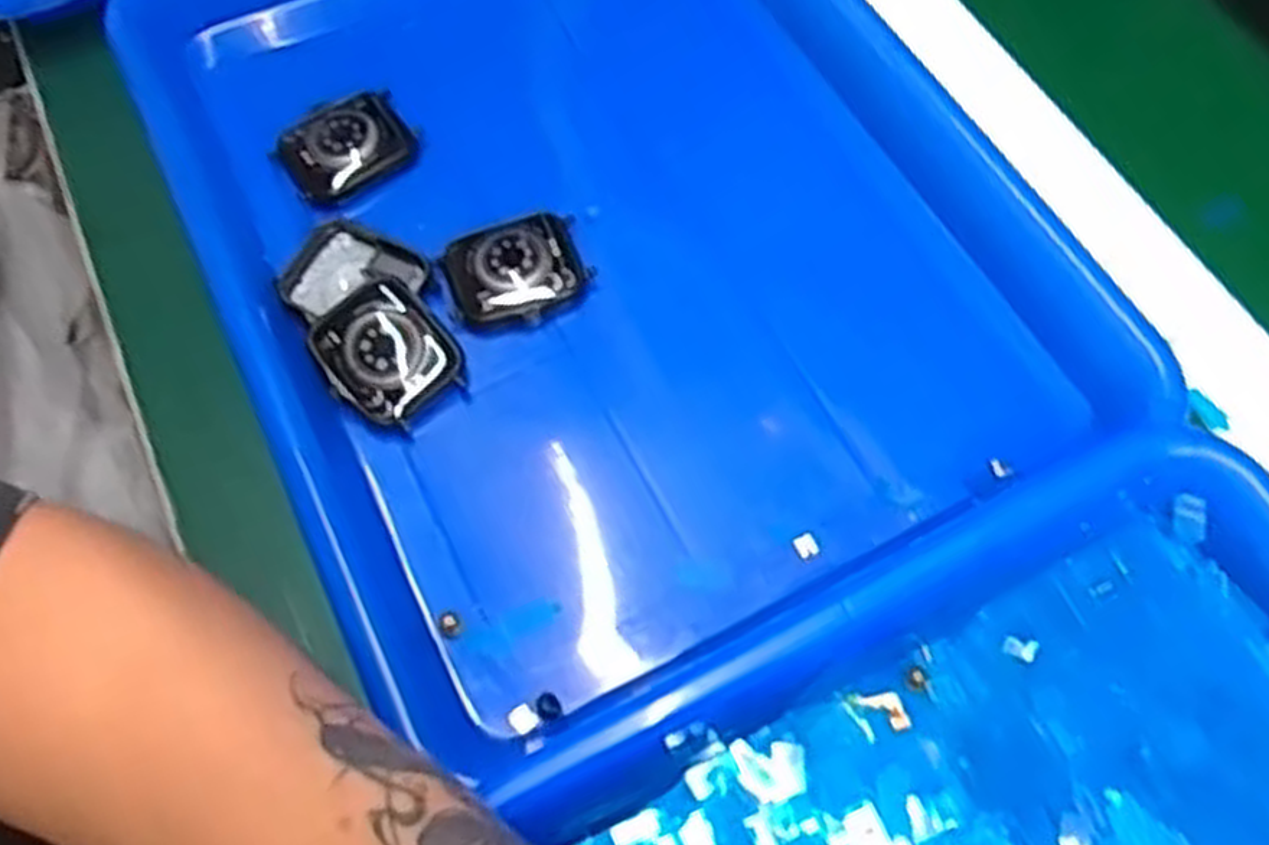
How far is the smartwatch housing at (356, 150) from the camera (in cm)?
39.2
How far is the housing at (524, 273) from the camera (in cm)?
36.2
